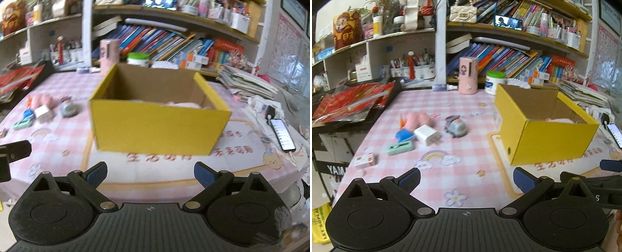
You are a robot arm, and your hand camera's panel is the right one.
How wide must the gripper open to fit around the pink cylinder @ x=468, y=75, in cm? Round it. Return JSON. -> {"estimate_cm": 8}
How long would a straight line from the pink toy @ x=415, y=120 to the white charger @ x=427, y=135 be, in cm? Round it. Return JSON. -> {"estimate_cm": 6}
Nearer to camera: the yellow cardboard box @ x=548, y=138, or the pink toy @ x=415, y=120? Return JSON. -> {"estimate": "yellow cardboard box"}
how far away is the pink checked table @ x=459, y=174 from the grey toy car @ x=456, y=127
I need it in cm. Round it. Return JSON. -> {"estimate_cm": 13}
